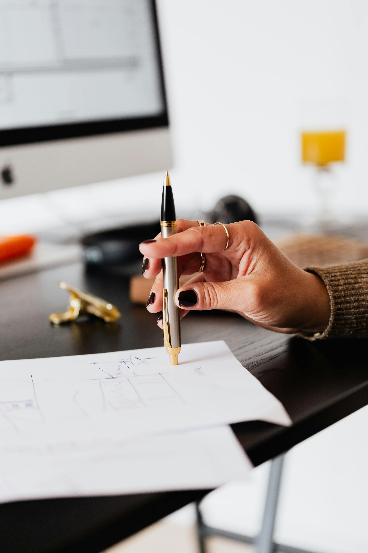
how long is the thing, the silver and gold ballpoint pen @ (169, 277)
Answer in a sentence.
Physically, the silver and gold ballpoint pen @ (169, 277) is about 135 mm in length.
How far should the jaws open to grab the silver and gold ballpoint pen @ (169, 277)? Answer in a sentence.
From the image, the width of the silver and gold ballpoint pen @ (169, 277) is estimated at 11 mm.
